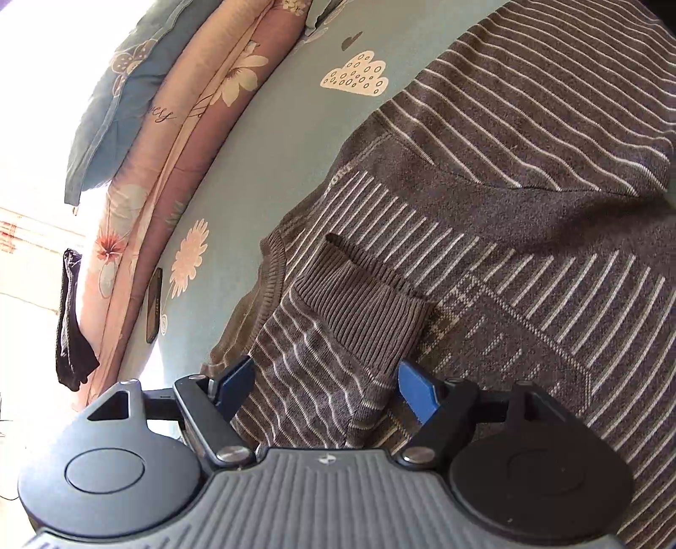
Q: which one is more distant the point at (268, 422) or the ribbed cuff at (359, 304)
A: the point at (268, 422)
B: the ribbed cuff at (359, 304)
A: A
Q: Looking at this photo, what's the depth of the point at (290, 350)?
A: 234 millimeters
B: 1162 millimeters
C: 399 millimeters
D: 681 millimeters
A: A
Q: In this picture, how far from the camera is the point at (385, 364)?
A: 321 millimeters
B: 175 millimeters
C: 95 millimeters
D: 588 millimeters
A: B
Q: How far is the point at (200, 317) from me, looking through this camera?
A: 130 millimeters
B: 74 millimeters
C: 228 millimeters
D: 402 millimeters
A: D
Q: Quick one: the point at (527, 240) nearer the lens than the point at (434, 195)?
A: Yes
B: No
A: A
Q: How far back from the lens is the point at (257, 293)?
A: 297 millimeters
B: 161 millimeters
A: A
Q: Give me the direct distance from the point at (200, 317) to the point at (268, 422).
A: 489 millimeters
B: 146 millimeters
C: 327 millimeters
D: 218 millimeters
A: D
